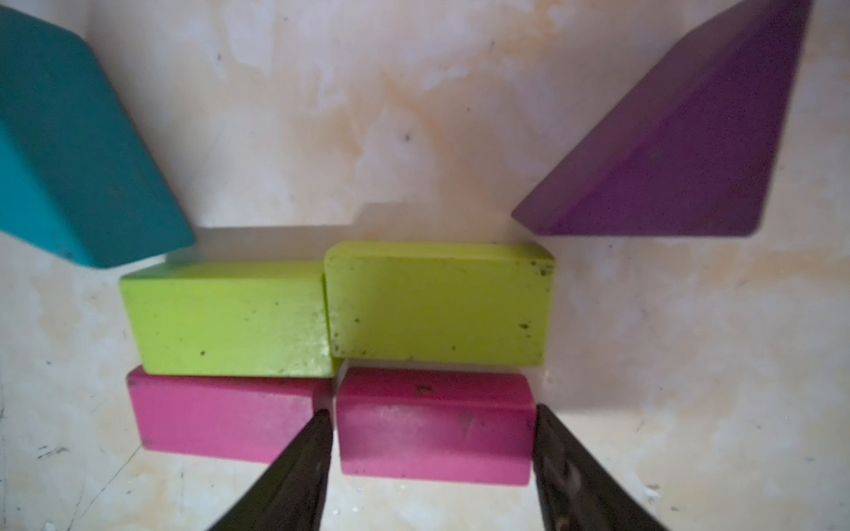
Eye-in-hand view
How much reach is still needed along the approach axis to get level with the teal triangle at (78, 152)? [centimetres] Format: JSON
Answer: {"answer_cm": 0.9}
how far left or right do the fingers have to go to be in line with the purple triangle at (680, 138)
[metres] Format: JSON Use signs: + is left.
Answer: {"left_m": -0.046}
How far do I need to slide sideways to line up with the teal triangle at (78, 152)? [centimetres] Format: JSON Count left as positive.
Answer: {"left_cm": 8.1}
